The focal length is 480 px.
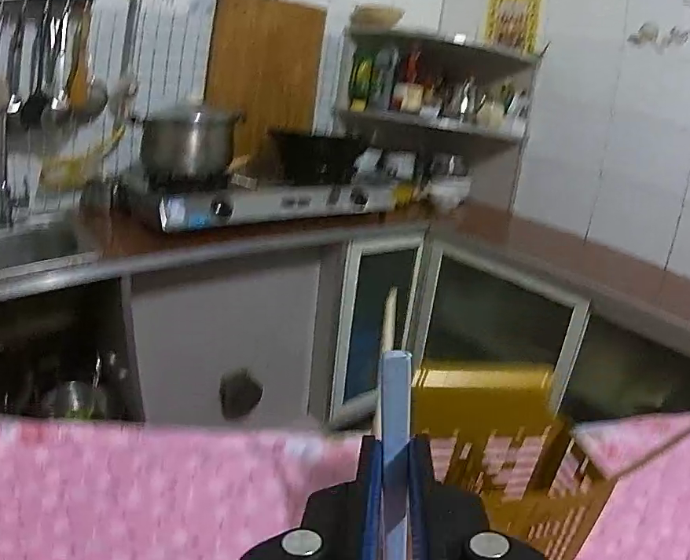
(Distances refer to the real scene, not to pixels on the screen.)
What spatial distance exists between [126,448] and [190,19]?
1350 mm

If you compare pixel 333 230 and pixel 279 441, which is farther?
pixel 333 230

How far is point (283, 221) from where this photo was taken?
47.23 inches

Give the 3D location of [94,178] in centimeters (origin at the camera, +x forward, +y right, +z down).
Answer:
(125.5, -72.5, -30.6)

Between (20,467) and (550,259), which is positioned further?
(550,259)

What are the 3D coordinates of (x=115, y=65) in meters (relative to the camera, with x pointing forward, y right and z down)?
(1.204, -0.675, -0.634)

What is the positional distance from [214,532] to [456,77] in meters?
1.795

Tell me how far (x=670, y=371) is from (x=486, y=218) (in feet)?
2.797

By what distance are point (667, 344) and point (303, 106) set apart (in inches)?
54.53

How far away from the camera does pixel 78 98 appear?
43.57 inches

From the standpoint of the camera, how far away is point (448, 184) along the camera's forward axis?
1823 millimetres

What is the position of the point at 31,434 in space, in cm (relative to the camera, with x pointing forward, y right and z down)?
(39.5, -32.0, 14.3)

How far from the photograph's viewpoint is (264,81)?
153.7 centimetres

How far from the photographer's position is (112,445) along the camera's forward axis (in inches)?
16.12

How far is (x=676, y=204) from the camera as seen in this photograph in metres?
1.343

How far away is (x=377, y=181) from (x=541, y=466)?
1.272 meters

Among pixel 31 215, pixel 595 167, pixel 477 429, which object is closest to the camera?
pixel 477 429

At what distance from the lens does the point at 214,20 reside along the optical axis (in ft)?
4.430

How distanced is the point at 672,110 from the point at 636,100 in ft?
0.455

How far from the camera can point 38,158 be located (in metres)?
1.132

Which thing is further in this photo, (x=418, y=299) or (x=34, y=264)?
(x=418, y=299)

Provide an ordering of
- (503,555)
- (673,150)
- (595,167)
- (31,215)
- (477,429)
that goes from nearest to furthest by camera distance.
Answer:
(503,555) → (477,429) → (31,215) → (673,150) → (595,167)

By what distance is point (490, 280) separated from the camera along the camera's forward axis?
1.325 metres
